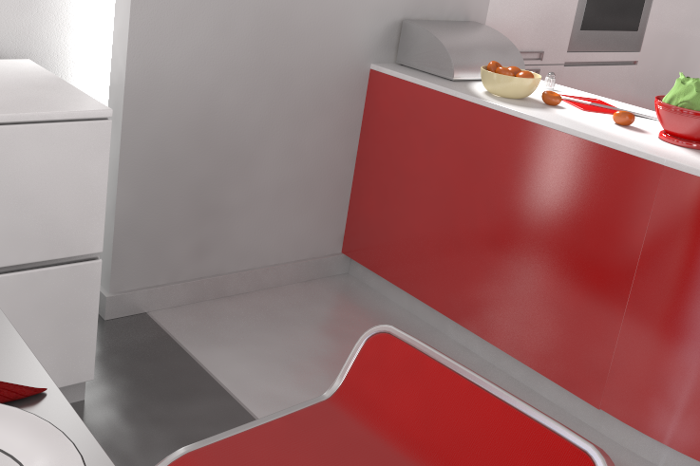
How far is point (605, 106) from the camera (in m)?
2.871
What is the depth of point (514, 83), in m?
2.864
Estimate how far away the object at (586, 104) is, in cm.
290.9
